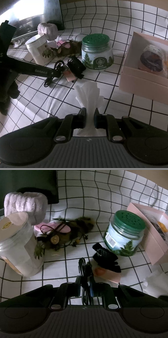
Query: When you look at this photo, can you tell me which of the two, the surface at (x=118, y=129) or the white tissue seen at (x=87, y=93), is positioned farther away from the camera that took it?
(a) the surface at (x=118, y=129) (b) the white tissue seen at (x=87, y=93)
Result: b
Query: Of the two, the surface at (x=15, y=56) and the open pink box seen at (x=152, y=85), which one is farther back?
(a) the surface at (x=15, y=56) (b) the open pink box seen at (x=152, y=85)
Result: a
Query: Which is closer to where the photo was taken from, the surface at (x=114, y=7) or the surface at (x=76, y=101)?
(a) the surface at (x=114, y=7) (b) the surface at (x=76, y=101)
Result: b
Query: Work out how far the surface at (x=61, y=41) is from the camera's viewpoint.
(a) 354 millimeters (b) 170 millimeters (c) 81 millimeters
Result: a
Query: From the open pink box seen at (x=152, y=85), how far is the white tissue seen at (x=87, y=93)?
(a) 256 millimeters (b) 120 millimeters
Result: b
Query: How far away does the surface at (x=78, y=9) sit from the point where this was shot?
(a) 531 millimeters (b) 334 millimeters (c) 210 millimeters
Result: b
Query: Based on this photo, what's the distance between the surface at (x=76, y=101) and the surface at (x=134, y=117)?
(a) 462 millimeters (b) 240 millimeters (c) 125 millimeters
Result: c
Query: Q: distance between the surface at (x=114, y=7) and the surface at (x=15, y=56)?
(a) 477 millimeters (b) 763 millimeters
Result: a
